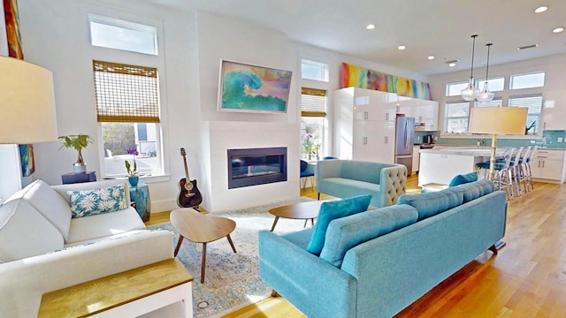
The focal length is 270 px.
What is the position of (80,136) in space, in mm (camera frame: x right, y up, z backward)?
(-2466, 274, -3289)

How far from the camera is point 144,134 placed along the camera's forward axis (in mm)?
4164

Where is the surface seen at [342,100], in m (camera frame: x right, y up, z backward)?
(1.36, 1.34, -6.19)

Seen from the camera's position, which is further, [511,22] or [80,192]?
[511,22]

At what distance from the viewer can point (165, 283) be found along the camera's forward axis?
4.58 ft

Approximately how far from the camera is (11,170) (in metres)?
2.51

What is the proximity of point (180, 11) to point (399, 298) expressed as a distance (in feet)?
15.0

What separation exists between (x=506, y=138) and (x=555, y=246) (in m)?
5.61

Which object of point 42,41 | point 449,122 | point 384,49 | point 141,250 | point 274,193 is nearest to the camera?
point 141,250

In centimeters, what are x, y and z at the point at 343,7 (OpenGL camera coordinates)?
(88, 221, -394)

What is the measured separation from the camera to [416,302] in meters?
2.08

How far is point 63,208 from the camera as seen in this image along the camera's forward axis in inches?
98.4

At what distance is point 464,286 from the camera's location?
2.29 metres

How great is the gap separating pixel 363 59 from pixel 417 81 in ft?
8.76

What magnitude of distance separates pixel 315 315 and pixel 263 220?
2.33 meters

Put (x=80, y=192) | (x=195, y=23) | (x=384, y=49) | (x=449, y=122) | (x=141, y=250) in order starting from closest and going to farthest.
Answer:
(x=141, y=250), (x=80, y=192), (x=195, y=23), (x=384, y=49), (x=449, y=122)

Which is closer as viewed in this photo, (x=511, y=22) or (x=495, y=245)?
(x=495, y=245)

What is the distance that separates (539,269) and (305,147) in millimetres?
4225

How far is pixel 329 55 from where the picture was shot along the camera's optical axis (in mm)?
6086

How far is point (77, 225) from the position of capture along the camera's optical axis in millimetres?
2477

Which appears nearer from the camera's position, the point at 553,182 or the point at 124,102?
the point at 124,102

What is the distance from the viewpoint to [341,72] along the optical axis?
636 cm

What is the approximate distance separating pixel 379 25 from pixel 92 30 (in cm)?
434
